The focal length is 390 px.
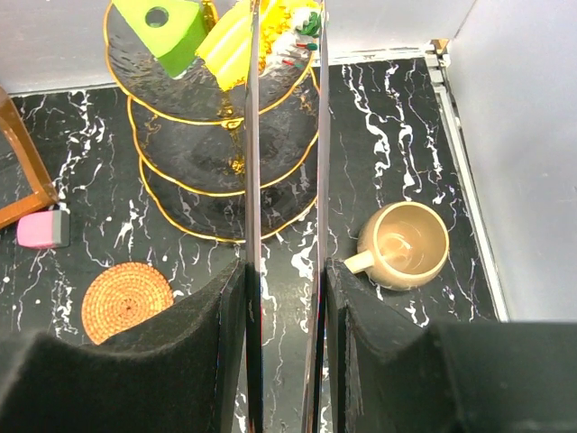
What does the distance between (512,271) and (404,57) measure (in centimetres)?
35.2

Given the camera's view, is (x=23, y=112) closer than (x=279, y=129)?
No

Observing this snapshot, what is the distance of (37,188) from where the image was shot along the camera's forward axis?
47.7cm

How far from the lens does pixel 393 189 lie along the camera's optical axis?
0.53 metres

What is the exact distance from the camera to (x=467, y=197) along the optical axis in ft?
1.75

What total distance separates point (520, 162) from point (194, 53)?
39.0cm

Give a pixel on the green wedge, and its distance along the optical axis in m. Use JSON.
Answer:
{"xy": [162, 23], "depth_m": 0.278}

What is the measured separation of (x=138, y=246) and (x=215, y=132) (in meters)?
0.19

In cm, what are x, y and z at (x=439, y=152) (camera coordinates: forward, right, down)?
(54.9, 21.6, -9.1)

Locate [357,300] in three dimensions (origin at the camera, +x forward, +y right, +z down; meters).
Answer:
(0.096, 0.017, 0.021)

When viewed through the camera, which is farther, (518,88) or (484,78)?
(484,78)

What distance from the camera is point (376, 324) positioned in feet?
0.26

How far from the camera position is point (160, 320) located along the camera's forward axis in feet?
0.29

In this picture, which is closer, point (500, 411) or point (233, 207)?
point (500, 411)

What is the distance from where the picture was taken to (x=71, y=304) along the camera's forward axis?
47.8 centimetres

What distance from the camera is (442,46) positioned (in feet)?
1.95

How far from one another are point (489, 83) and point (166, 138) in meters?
0.41

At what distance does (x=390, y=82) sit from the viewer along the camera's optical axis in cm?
58.1
